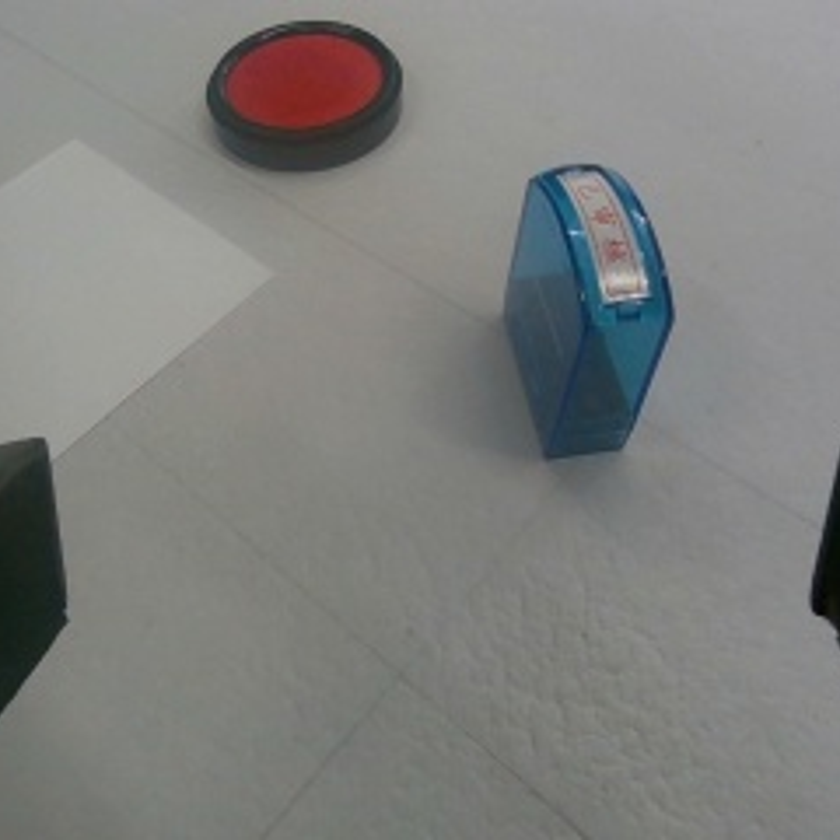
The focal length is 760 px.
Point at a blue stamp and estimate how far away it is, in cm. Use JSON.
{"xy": [593, 313], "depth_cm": 15.4}
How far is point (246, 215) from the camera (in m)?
0.25
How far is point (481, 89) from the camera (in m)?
0.28
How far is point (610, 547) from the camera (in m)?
0.18
